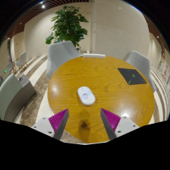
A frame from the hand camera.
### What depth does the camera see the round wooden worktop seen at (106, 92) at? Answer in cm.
31.5

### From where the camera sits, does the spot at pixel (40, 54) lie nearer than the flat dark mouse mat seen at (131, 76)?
no

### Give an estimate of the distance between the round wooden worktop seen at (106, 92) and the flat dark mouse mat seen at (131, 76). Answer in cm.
29.5

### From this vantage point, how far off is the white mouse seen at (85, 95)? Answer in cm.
27.6

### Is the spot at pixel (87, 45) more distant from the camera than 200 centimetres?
yes

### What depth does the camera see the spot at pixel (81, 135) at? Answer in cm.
18.0

